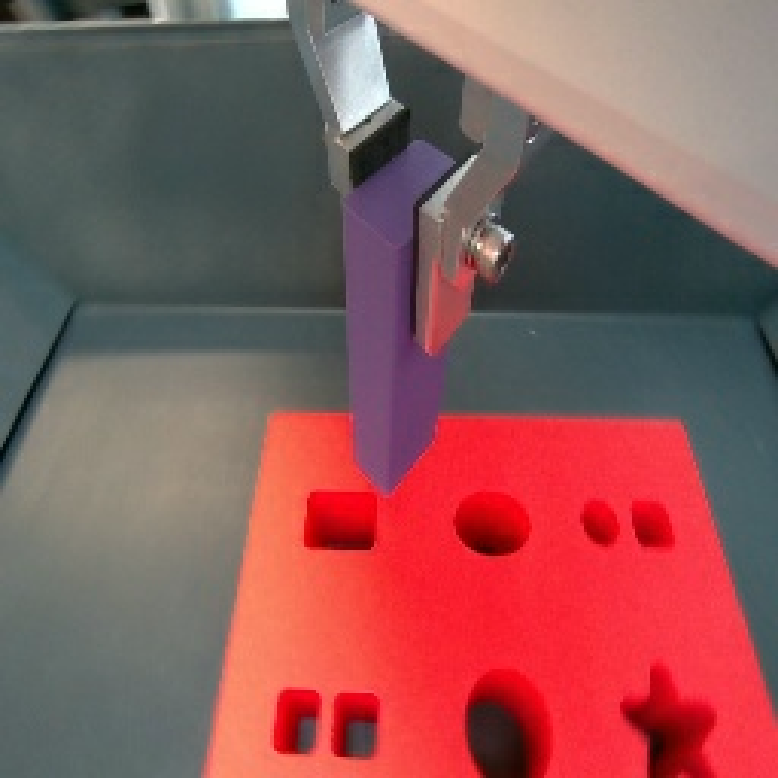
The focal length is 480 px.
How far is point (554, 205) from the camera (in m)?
0.326
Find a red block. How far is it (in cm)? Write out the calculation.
Location: (572, 578)
Endpoints: (238, 595), (733, 595)
Apparent size = 733 - 238 = 495 px
Physical size ≈ 22.7 cm
Depth = focal length · physical size / apparent size = 480 · 22.7 / 495 = 22.0 cm
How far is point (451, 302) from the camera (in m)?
0.139
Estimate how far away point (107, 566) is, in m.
0.281
